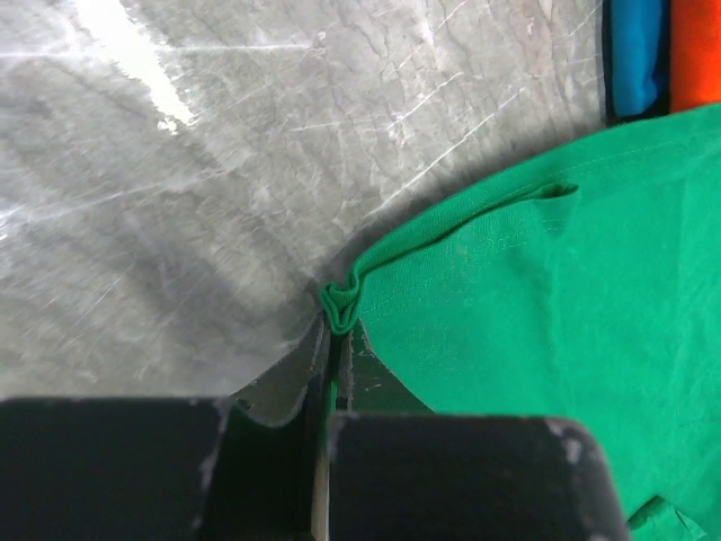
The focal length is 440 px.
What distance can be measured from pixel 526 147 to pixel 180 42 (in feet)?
0.472

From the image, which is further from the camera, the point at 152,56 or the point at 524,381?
the point at 524,381

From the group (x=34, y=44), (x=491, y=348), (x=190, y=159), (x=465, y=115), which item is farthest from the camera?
(x=491, y=348)

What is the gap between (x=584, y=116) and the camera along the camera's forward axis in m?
0.207

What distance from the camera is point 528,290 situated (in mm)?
208

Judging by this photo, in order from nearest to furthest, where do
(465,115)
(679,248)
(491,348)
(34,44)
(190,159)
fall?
(34,44), (190,159), (465,115), (491,348), (679,248)

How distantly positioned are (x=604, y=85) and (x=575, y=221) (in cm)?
6.6

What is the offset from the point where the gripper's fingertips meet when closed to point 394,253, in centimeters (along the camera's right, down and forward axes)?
(2.0, -2.5, 2.0)

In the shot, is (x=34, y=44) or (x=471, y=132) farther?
(x=471, y=132)

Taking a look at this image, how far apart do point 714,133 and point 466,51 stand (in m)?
0.131

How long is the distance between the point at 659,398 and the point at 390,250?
277mm

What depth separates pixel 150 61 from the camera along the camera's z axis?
4.59 inches

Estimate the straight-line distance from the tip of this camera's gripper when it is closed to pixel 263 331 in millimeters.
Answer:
29

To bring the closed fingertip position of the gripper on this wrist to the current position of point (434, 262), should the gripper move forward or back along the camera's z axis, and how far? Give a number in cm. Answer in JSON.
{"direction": "forward", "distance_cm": 2.9}

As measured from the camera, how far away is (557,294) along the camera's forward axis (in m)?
0.222

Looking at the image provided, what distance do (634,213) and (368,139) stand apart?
0.547ft

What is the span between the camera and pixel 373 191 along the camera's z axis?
0.162 meters

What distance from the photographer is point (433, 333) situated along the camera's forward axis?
192 millimetres

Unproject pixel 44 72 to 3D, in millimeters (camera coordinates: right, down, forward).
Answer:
(-77, -49, 107)

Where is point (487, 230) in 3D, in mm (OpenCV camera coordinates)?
(53, -18, 184)

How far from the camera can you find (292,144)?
0.467ft

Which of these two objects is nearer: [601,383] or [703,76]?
[703,76]

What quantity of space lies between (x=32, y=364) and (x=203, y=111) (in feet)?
0.286

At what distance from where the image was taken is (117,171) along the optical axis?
0.395 feet

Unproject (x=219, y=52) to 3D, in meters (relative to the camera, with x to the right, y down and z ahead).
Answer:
(-0.040, -0.063, 0.124)

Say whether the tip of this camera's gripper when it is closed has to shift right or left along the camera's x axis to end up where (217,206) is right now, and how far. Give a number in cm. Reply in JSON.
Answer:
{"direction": "left", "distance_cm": 3.8}

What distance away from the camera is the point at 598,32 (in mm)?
195
